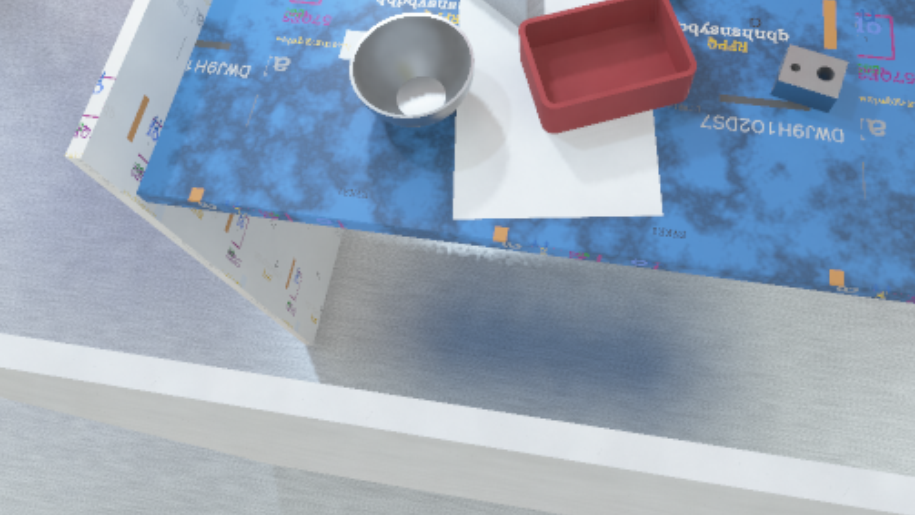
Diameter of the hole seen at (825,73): 0.022 m
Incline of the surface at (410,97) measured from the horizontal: 0 deg
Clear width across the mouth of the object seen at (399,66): 0.149 m
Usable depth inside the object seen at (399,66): 0.078 m
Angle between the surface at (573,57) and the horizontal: 0 deg
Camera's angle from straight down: 21 deg
